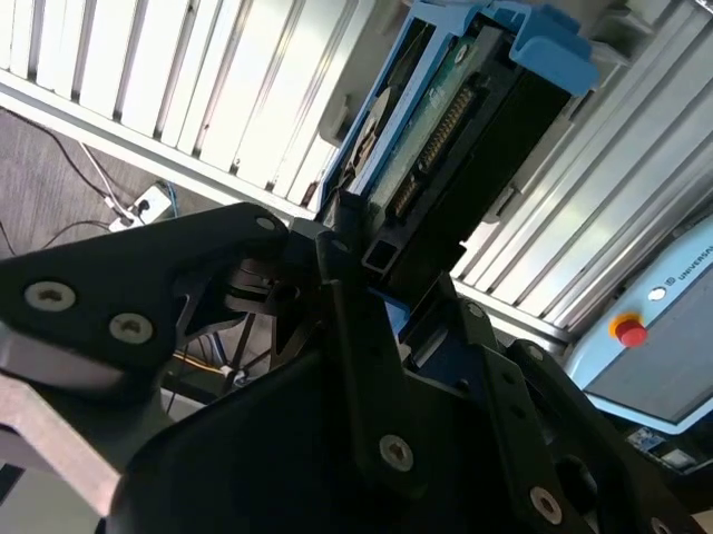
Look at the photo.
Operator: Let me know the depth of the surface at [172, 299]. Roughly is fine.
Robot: Depth: 76 millimeters.
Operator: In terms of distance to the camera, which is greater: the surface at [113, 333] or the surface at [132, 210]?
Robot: My answer is the surface at [132, 210].
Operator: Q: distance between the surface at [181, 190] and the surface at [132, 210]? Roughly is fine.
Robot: I get 169 millimeters.
